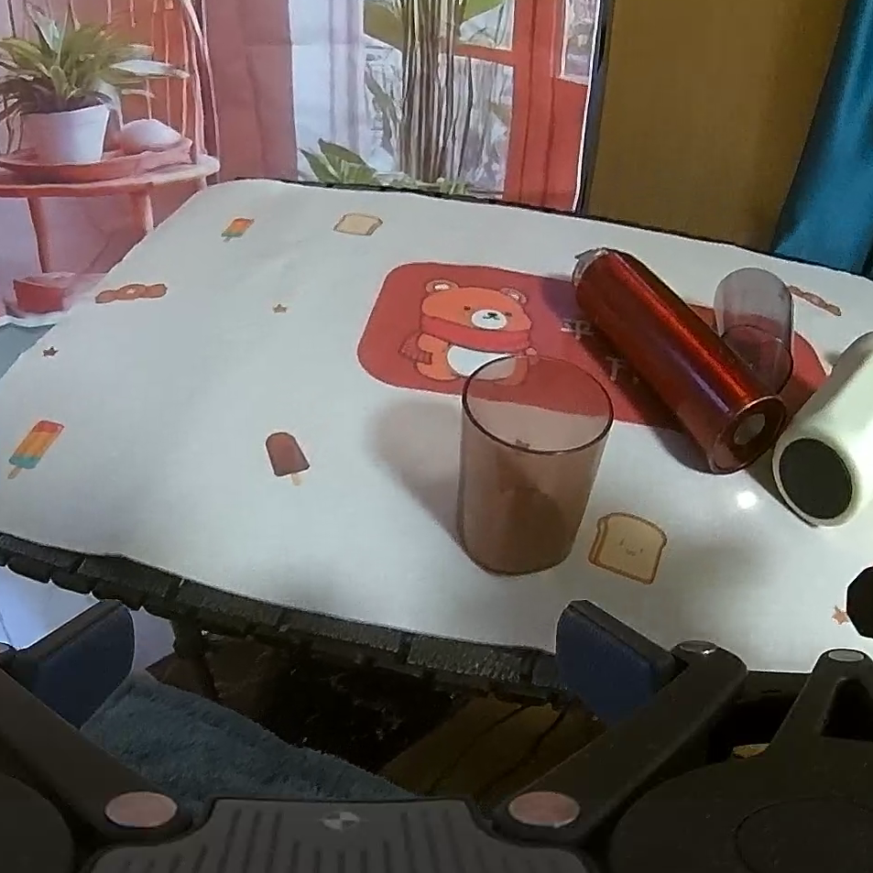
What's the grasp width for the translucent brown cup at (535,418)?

I'd say 0.059 meters.

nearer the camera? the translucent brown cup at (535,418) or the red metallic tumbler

That's the translucent brown cup.

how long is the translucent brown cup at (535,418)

I'd say 0.103 meters.

